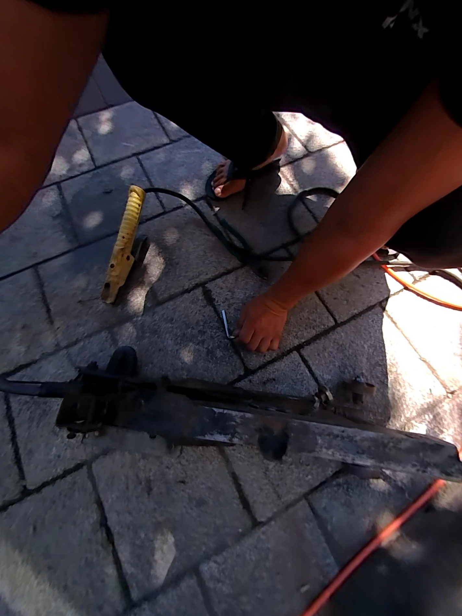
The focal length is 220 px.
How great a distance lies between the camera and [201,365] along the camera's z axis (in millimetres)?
505

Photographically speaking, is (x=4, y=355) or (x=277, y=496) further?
(x=4, y=355)

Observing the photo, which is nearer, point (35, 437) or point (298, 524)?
point (298, 524)

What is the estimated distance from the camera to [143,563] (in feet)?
1.307

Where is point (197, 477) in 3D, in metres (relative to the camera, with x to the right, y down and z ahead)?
(-0.068, 0.341, 0.438)

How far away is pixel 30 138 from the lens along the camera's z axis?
0.813ft

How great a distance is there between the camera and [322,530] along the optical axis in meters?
0.412

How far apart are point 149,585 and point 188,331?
464 mm

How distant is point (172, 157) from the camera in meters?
0.696

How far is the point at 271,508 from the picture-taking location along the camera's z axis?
16.59 inches

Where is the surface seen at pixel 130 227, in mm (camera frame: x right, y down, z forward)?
(-244, -195, 530)

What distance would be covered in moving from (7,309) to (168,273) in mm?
401

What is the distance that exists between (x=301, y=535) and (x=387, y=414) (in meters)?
0.291

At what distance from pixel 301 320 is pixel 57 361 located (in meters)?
0.585

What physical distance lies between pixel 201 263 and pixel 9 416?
1.787 ft

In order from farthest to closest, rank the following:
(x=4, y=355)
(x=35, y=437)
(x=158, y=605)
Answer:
(x=4, y=355)
(x=35, y=437)
(x=158, y=605)

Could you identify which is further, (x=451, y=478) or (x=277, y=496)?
(x=277, y=496)

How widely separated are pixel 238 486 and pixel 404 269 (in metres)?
0.654

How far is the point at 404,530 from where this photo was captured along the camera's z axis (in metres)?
0.411

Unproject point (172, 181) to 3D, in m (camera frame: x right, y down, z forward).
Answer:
(-0.180, -0.387, 0.668)

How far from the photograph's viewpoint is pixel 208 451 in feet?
1.486

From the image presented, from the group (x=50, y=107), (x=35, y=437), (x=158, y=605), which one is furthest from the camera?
(x=35, y=437)

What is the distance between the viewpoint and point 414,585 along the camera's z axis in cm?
33.1
